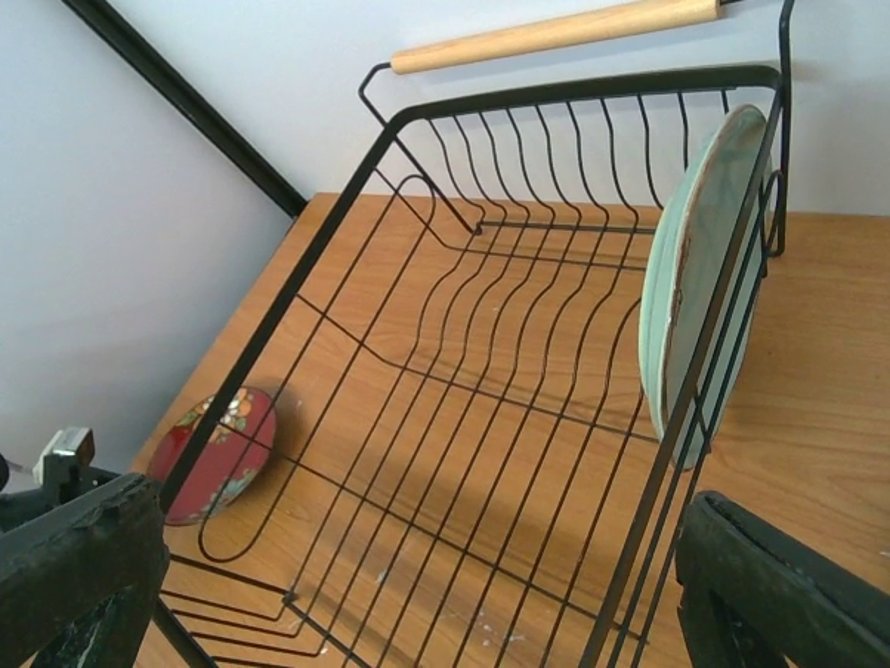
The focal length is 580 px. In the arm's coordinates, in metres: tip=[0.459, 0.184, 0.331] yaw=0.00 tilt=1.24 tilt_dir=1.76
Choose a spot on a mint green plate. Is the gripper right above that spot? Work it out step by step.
Mint green plate: at (698, 220)
Where the gripper would land: below the image
Error right in the image ~ 0.068 m
Error up in the image ~ 0.164 m
Image right, in the arm's axes = (cos(yaw), sin(yaw)) = (cos(0.00), sin(0.00)) = (1.000, 0.000)
Image up, in the arm's axes = (-sin(yaw), cos(yaw)) = (0.000, 1.000)
Move = error right * image right + error up * image up = 0.068 * (1.000, 0.000) + 0.164 * (0.000, 1.000) = (0.068, 0.164) m
Target = tip + move = (0.459, 0.184) + (0.068, 0.164) = (0.527, 0.348) m
Distance to move = sqrt(0.068**2 + 0.164**2) = 0.178 m
Lined up (within 0.02 m)? 0.178 >= 0.02, so no
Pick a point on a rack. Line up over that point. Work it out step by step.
Rack: at (467, 501)
Where the gripper would land: below the image
Error right in the image ~ -0.143 m
Error up in the image ~ 0.141 m
Image right, in the arm's axes = (cos(yaw), sin(yaw)) = (cos(0.00), sin(0.00)) = (1.000, 0.000)
Image up, in the arm's axes = (-sin(yaw), cos(yaw)) = (0.000, 1.000)
Move = error right * image right + error up * image up = -0.143 * (1.000, 0.000) + 0.141 * (0.000, 1.000) = (-0.143, 0.141) m
Target = tip + move = (0.459, 0.184) + (-0.143, 0.141) = (0.316, 0.325) m
Distance to move = sqrt((-0.143)**2 + 0.141**2) = 0.201 m
Lined up before the move (within 0.02 m)? 0.201 >= 0.02, so no
